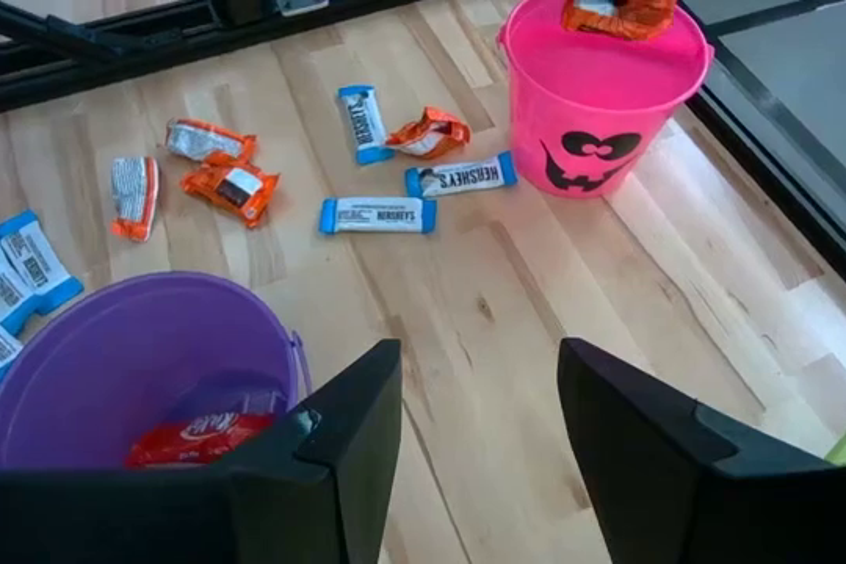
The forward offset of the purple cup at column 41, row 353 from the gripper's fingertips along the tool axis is 5.2 inches.
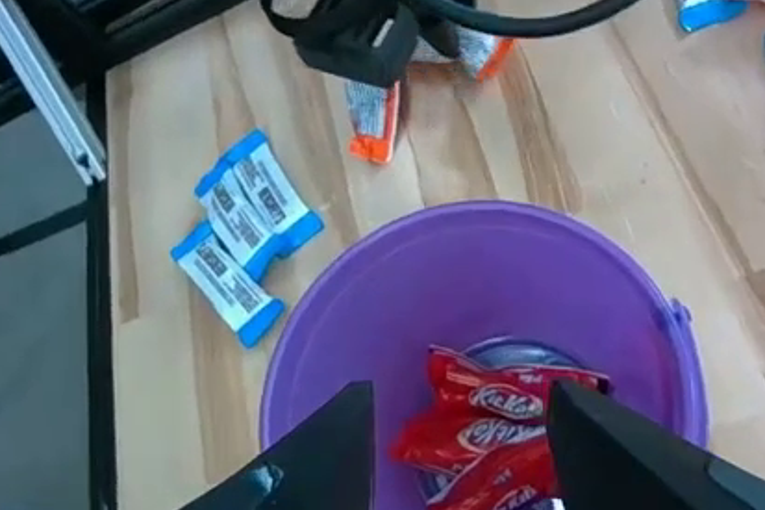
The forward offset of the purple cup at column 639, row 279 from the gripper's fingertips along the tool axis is 3.3 inches.
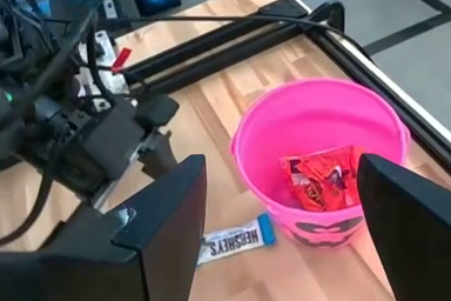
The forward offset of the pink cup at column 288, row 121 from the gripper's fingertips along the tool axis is 10.9 inches.
